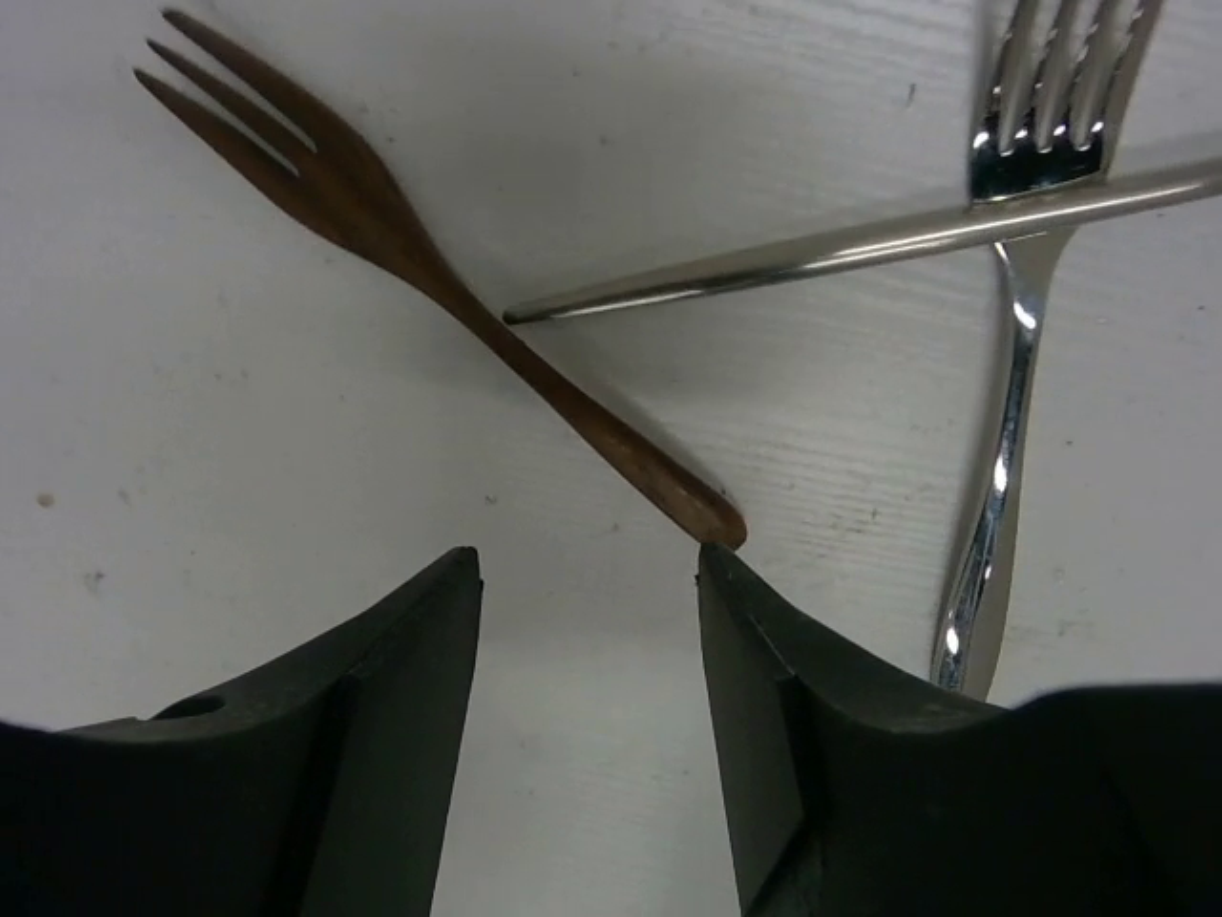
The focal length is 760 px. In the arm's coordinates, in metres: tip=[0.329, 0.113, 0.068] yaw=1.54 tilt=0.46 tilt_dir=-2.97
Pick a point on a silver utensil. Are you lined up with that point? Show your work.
Silver utensil: pixel (944, 230)
Going straight down, the gripper lands at: (610, 473)
Gap right in the picture ≈ 0.070 m
Gap up in the picture ≈ 0.059 m
Picture right, in the arm's axes = (cos(yaw), sin(yaw)) = (cos(1.54), sin(1.54)) = (0.031, 1.000)
Picture up, in the arm's axes = (-sin(yaw), cos(yaw)) = (-1.000, 0.031)
Move = gap right · picture right + gap up · picture up = 0.070 · (0.031, 1.000) + 0.059 · (-1.000, 0.031) = (-0.057, 0.072) m
Target = tip + move = (0.329, 0.113) + (-0.057, 0.072) = (0.272, 0.185) m
Length of the move = √((-0.057)² + 0.072²) = 0.092 m
Lined up (within 0.02 m)? 0.092 ≥ 0.02, so no
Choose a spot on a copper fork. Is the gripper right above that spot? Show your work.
Copper fork: pixel (325, 176)
Going straight down, the gripper lands at: (610, 473)
Gap right in the picture ≈ -0.059 m
Gap up in the picture ≈ 0.070 m
Picture right, in the arm's axes = (cos(yaw), sin(yaw)) = (cos(1.54), sin(1.54)) = (0.031, 1.000)
Picture up, in the arm's axes = (-sin(yaw), cos(yaw)) = (-1.000, 0.031)
Move = gap right · picture right + gap up · picture up = -0.059 · (0.031, 1.000) + 0.070 · (-1.000, 0.031) = (-0.072, -0.057) m
Target = tip + move = (0.329, 0.113) + (-0.072, -0.057) = (0.257, 0.056) m
Length of the move = √((-0.072)² + (-0.057)²) = 0.092 m
Lined up (within 0.02 m)? 0.092 ≥ 0.02, so no
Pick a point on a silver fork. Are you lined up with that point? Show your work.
Silver fork: pixel (1045, 134)
Going straight down, the gripper lands at: (610, 473)
Gap right in the picture ≈ 0.086 m
Gap up in the picture ≈ 0.077 m
Picture right, in the arm's axes = (cos(yaw), sin(yaw)) = (cos(1.54), sin(1.54)) = (0.031, 1.000)
Picture up, in the arm's axes = (-sin(yaw), cos(yaw)) = (-1.000, 0.031)
Move = gap right · picture right + gap up · picture up = 0.086 · (0.031, 1.000) + 0.077 · (-1.000, 0.031) = (-0.074, 0.088) m
Target = tip + move = (0.329, 0.113) + (-0.074, 0.088) = (0.255, 0.201) m
Length of the move = √((-0.074)² + 0.088²) = 0.115 m
Lined up (within 0.02 m)? 0.115 ≥ 0.02, so no
